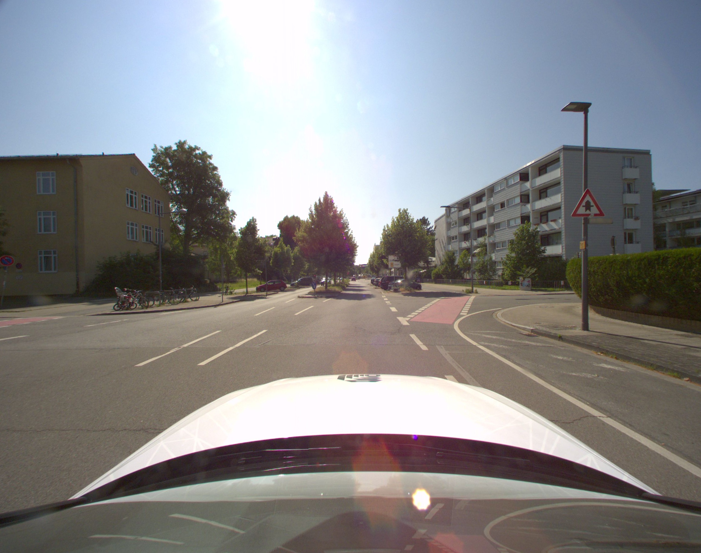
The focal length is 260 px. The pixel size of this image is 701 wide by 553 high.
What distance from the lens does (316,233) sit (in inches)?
970

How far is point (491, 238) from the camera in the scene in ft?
126

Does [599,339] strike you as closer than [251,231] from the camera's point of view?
Yes

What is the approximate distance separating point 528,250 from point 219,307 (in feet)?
85.7

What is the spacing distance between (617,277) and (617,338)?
262cm

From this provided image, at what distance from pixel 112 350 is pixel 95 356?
37 centimetres

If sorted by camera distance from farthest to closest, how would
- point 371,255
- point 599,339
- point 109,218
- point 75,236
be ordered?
point 371,255, point 109,218, point 75,236, point 599,339

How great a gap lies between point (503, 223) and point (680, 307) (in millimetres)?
33159

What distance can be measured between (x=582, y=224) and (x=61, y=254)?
50.7 metres

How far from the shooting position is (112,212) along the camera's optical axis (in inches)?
1061

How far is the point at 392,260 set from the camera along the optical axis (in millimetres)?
25846

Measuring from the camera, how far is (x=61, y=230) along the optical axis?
947 inches

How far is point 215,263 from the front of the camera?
186ft

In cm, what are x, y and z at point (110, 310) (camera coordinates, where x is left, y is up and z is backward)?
(1389, -198, -1489)

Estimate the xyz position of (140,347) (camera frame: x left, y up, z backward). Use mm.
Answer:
(4768, -1591, -5808)

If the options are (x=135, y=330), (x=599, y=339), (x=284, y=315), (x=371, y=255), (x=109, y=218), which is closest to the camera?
(x=599, y=339)

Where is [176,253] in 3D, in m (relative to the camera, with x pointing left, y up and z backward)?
(18.73, 2.18, -27.46)

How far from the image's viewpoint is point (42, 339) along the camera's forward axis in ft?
23.8

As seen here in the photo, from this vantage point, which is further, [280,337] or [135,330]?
[135,330]

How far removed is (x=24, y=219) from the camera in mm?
24092

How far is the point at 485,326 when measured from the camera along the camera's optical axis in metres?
7.95

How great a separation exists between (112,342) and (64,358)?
4.48ft

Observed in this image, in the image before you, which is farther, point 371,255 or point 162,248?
point 371,255
